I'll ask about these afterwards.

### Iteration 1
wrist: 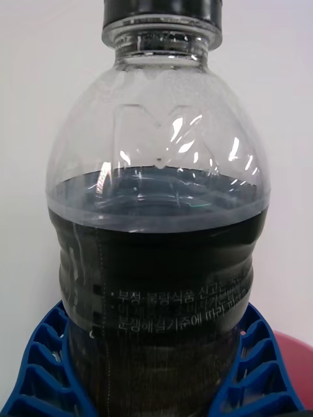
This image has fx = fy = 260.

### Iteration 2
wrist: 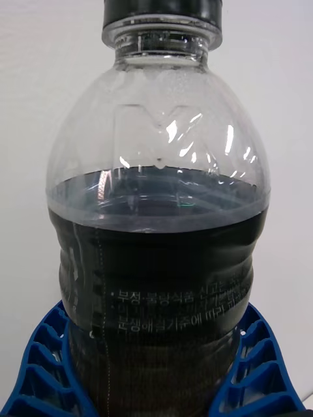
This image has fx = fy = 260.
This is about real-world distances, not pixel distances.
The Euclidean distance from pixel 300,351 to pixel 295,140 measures 27.4 cm.
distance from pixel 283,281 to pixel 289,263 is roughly 2.2 cm
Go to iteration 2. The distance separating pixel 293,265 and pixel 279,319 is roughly 7.0 cm.
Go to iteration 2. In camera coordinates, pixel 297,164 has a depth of 27.7 cm.
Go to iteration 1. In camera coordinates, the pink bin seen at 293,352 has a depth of 27.3 cm.
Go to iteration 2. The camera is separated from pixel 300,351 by 33.8 cm.
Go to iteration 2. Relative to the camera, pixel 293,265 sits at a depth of 29.7 cm.
